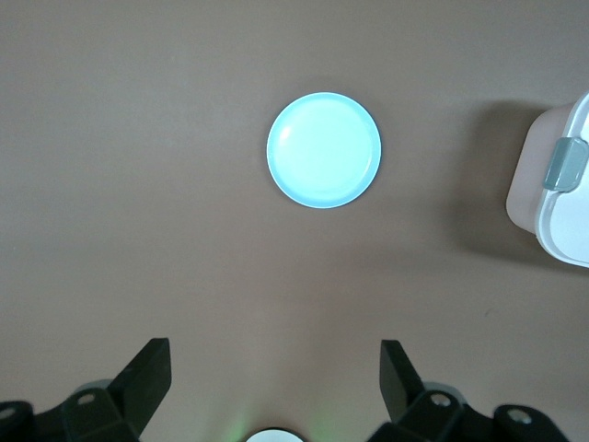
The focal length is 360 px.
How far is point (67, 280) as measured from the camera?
67.3 cm

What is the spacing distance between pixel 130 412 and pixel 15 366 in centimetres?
82.2

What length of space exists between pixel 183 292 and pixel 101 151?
0.949 ft

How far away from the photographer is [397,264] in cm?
63.1

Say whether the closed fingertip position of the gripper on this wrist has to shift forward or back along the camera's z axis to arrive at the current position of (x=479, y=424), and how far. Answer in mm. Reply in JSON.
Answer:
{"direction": "back", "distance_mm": 63}

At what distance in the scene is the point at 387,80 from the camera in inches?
22.49

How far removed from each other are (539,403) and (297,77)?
74.2cm

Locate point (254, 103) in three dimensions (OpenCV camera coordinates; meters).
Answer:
(-0.071, -0.201, 0.590)

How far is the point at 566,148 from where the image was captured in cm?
43.0

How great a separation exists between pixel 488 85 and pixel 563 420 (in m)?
0.635

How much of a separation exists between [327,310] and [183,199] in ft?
1.074

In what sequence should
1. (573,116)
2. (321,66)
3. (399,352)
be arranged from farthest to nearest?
(321,66), (573,116), (399,352)

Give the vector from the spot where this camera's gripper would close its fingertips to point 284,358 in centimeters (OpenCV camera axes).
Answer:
(-1.4, 19.3, 51.6)

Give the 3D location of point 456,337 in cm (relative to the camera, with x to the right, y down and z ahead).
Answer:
(29.3, 20.7, 65.2)

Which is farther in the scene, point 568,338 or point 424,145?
point 568,338

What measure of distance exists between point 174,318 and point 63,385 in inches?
11.33

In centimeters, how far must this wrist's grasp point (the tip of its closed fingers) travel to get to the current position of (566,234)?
45.7

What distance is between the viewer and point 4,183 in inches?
25.29

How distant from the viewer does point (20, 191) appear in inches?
25.34

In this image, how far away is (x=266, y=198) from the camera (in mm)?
621

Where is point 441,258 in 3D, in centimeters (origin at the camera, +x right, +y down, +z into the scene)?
(25.2, 5.8, 62.4)

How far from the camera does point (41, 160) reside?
63.0 centimetres

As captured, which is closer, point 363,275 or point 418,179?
point 418,179

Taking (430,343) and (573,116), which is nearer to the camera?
(573,116)

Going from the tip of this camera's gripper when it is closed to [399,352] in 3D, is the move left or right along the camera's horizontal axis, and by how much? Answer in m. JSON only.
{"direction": "right", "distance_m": 0.050}

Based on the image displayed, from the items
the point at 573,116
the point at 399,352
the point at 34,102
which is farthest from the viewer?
the point at 34,102

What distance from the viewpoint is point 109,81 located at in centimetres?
59.6
